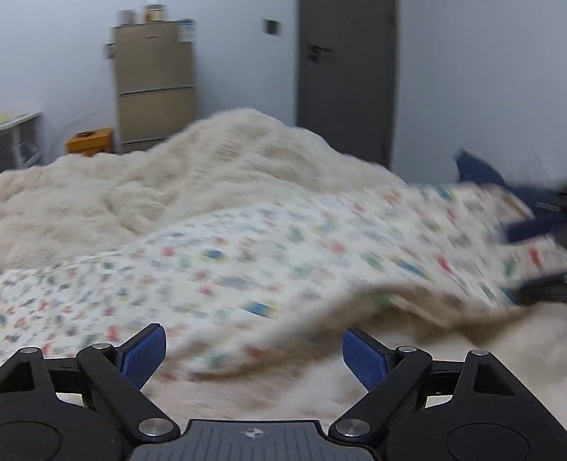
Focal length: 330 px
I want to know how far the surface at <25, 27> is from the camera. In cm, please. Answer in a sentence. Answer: The surface at <25, 27> has a depth from the camera of 123.6 cm.
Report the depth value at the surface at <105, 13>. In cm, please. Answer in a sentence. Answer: In this image, the depth of the surface at <105, 13> is roughly 141.5 cm.
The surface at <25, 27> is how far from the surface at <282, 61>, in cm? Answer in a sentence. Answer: The surface at <282, 61> and the surface at <25, 27> are 163.6 cm apart.
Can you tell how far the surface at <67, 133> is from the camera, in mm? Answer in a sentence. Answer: From where the picture was taken, the surface at <67, 133> is about 1615 mm away.
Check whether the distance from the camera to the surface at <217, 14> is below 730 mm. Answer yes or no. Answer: no
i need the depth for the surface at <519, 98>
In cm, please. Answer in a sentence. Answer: The z-distance from the camera to the surface at <519, 98> is 136.5 cm.
